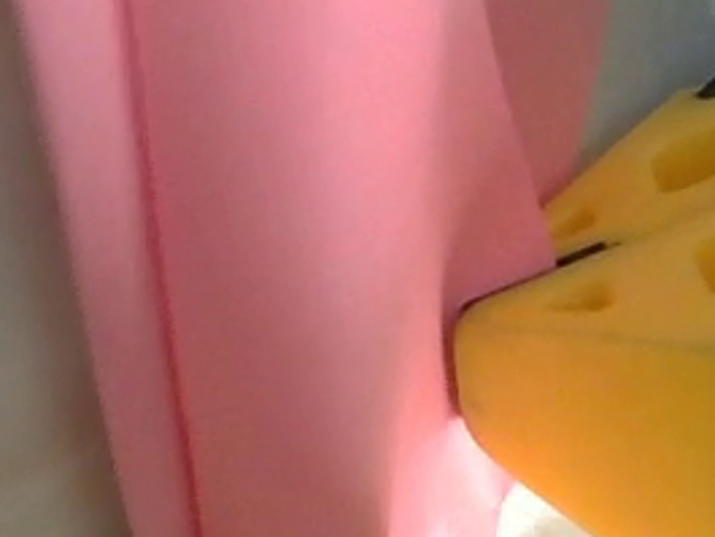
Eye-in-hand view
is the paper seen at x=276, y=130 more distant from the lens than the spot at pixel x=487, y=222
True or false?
false
